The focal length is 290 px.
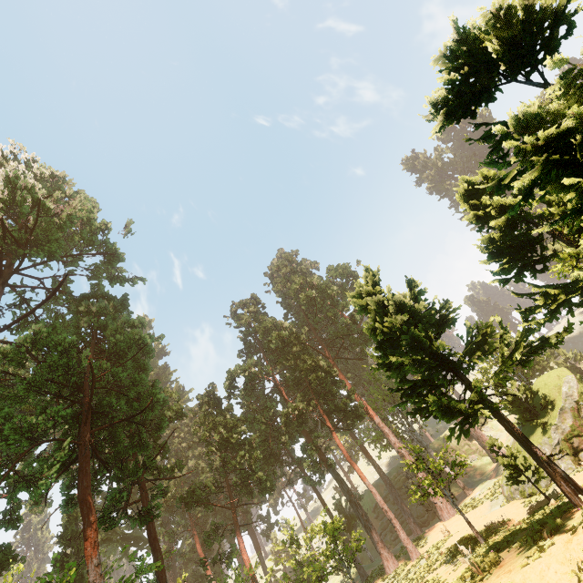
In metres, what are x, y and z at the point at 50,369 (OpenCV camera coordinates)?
(-15.56, 5.03, 18.83)

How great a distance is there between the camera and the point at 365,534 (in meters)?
43.7

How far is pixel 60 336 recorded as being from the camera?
18.0m

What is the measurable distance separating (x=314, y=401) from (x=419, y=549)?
15540 millimetres

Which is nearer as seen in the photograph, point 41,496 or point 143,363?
point 143,363

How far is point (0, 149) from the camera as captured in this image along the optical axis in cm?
3000

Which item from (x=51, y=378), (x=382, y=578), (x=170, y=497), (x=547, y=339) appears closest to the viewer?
(x=547, y=339)

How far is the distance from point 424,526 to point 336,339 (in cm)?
2750

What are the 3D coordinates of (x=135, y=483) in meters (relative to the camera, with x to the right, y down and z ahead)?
(-12.28, 15.08, 22.92)

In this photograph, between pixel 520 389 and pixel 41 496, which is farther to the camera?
pixel 41 496

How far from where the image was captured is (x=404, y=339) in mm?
12102

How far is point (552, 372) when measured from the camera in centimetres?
2284

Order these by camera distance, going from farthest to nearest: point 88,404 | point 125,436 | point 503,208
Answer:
point 125,436
point 88,404
point 503,208

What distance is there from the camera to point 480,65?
334 cm

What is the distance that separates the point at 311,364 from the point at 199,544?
3000 centimetres

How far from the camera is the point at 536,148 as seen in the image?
240cm

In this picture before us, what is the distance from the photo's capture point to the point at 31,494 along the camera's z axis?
1365cm

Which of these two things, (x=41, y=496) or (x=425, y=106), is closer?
(x=425, y=106)

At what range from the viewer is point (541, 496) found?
17625 mm

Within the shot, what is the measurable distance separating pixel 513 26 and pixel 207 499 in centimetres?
3546

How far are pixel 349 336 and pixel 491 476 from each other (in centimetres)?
2633

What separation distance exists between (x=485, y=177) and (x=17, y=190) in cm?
2821

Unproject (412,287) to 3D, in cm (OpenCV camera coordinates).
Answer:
(559, -19, 1351)
